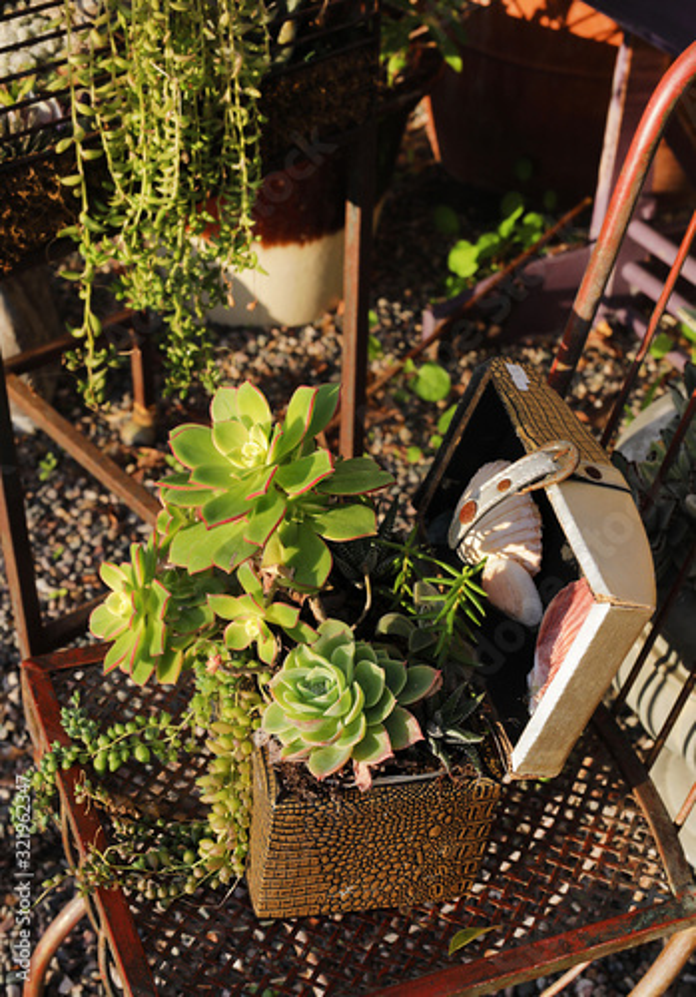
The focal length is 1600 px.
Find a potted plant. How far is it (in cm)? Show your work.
Pixel: (290, 678)
Endpoints: (234, 387), (338, 910)
Size in the image = √((338 − 234)² + (910 − 387)²) = 533 px
Real size ≈ 33.7 cm
Distance = focal length × real size / size in the image = 1600 × 33.7 / 533 = 101.2 cm
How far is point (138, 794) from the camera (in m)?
1.139
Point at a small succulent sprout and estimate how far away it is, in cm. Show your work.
Pixel: (266, 487)
Endpoints: (162, 487), (389, 483)
Size in the image = √((389 − 162)² + (487 − 483)²) = 227 px
Real size ≈ 14.0 cm
Distance = focal length × real size / size in the image = 1600 × 14.0 / 227 = 98.7 cm
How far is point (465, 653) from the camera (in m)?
1.075
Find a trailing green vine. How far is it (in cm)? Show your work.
Pixel: (162, 742)
Endpoints: (86, 892), (256, 663)
Size in the image = √((256 − 86)² + (892 − 663)²) = 285 px
Real size ≈ 19.2 cm
Distance = focal length × real size / size in the image = 1600 × 19.2 / 285 = 107.8 cm
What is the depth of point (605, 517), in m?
0.981
